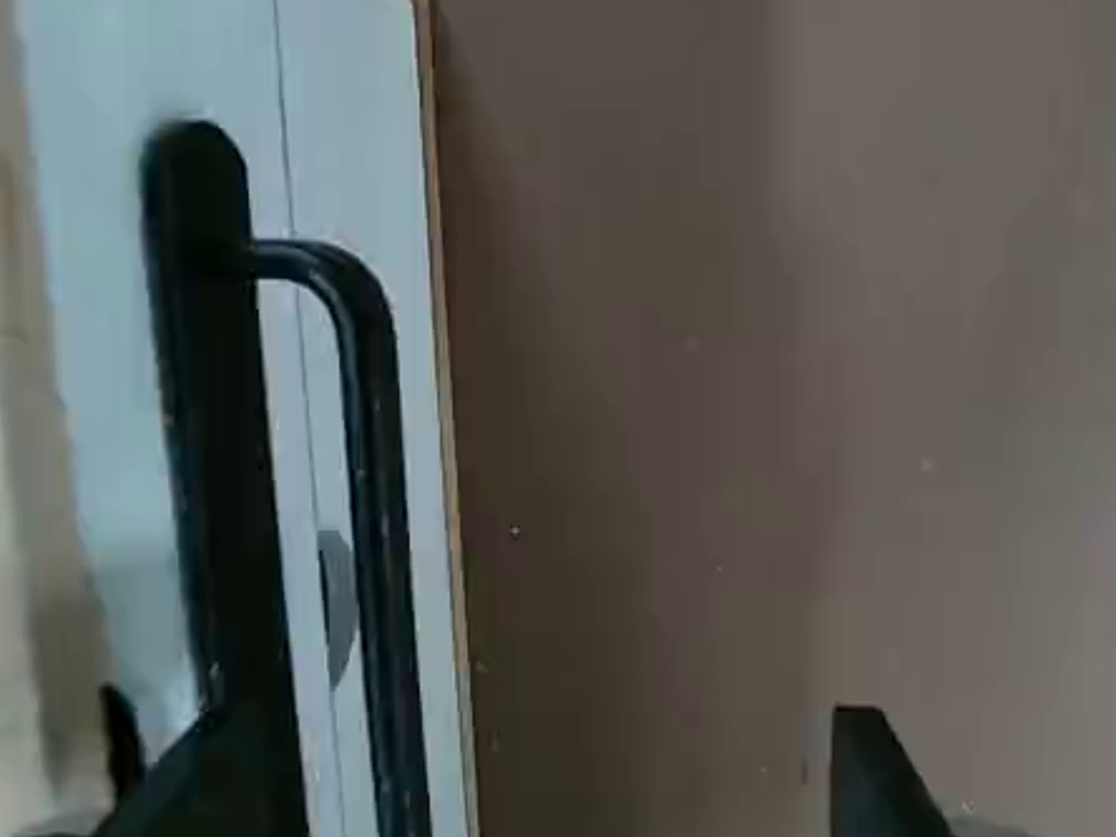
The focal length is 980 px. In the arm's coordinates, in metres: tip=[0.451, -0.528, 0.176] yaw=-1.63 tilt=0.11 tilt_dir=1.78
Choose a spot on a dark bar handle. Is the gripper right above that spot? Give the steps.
Dark bar handle: at (212, 516)
Where the gripper would land: (642, 473)
Error right in the image ≈ -0.056 m
Error up in the image ≈ 0.033 m, after correcting for the viewing angle (in raw pixels, the point is below the landing spot)
Image right, in the arm's axes = (cos(yaw), sin(yaw)) = (cos(-1.63), sin(-1.63)) = (-0.059, -0.998)
Image up, in the arm's axes = (-sin(yaw), cos(yaw)) = (0.998, -0.059)
Move = error right × image right + error up × image up = -0.056 × (-0.059, -0.998) + 0.033 × (0.998, -0.059) = (0.036, 0.054) m
New position = tip + move = (0.451, -0.528) + (0.036, 0.054) = (0.487, -0.474) m
Length of the move = √(0.036² + 0.054²) = 0.065 m
Lined up (within 0.02 m)? 0.065 ≥ 0.02, so no
